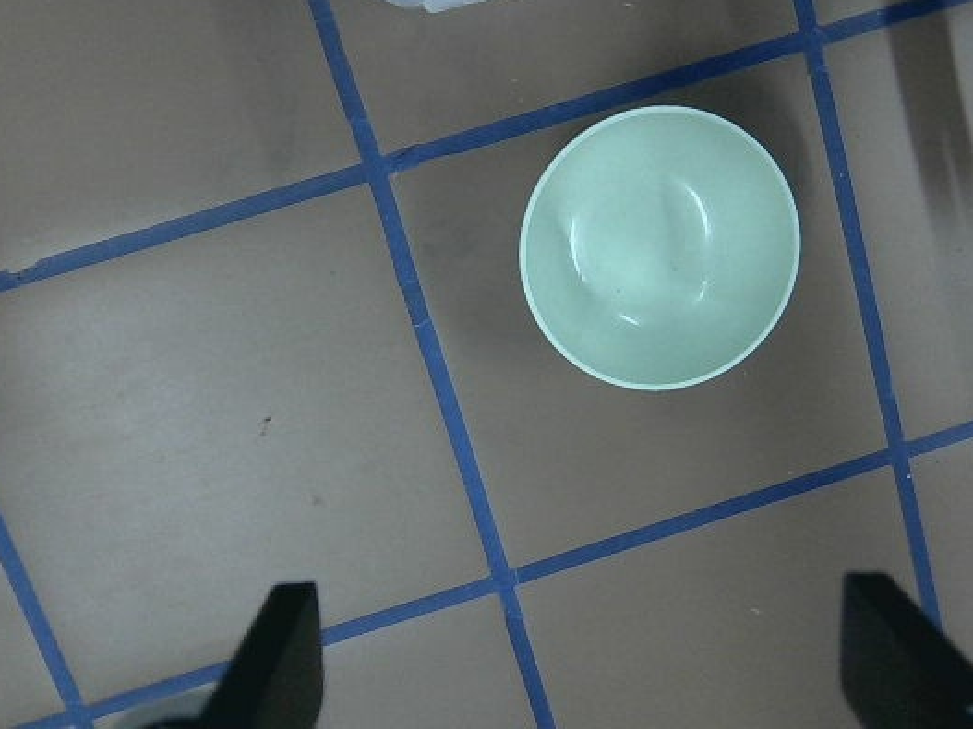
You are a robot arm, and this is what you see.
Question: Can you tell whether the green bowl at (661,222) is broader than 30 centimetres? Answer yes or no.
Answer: No

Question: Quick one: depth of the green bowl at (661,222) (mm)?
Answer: 451 millimetres

